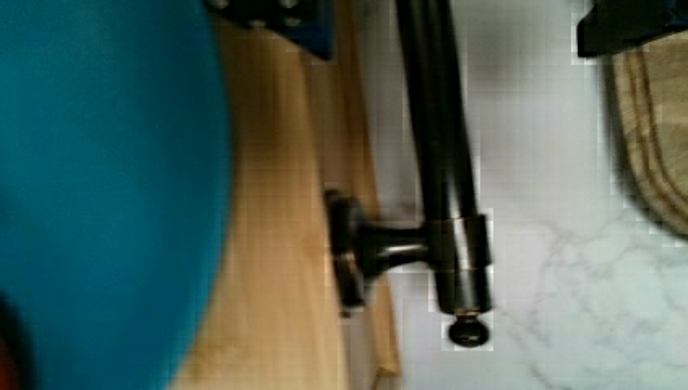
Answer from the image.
Work out how far the point at (172, 83) is from the camera's viewpoint. (in inches) Round it.
=> Somewhere near 6 inches.
How distant is the point at (133, 161) from the point at (591, 192) in inches? Round it.
=> Roughly 9 inches in a straight line.
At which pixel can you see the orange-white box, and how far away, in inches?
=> This image doesn't seem to have an orange-white box in it.
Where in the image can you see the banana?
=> No banana in view, so I can't say.
